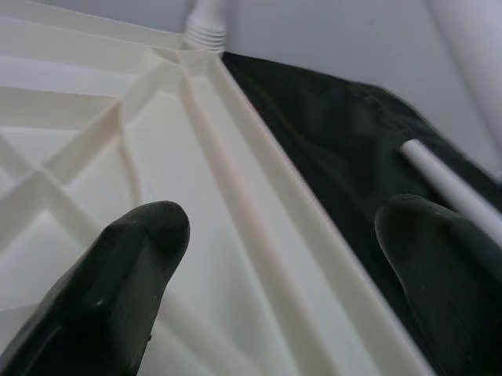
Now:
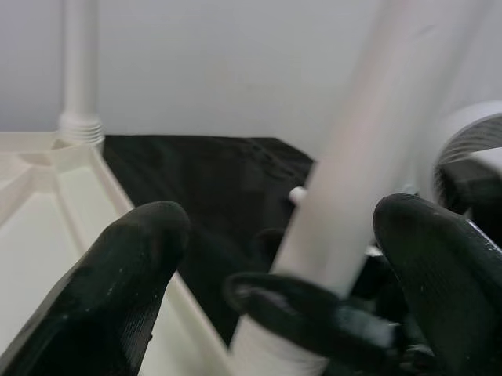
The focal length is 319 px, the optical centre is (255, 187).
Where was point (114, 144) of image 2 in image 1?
[230, 60]
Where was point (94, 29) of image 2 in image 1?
out of view
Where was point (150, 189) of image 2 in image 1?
[267, 110]
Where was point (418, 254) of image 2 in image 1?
on the gripper
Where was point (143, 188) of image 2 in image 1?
[260, 107]
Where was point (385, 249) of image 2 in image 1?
on the gripper
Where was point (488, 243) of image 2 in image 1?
on the gripper
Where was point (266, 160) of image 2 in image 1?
[375, 107]
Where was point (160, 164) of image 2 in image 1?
[273, 88]
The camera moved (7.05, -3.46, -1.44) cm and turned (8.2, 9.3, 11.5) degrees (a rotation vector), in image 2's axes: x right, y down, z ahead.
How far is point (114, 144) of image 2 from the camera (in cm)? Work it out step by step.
Same point in image 1: (230, 60)
Lens distortion: small
Without the rotation = (230, 60) rotated by (-8.2, -9.3, -11.5) degrees = (159, 120)
Shift in x = 159 - 114 = 45 px
Pixels from centre = 159 - 255 = -96 px
Depth = (focal length * move right - pixels from centre * move ahead) / shift = (319 * 7.05 - (-96) * (-1.44)) / 45 = (2248.95 - 138.24) / 45 = 2110.71 / 45 = 46.9 cm
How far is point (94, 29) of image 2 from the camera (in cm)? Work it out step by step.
Same point in image 1: out of view, so can't triangulate
Depth: about 38.4 cm
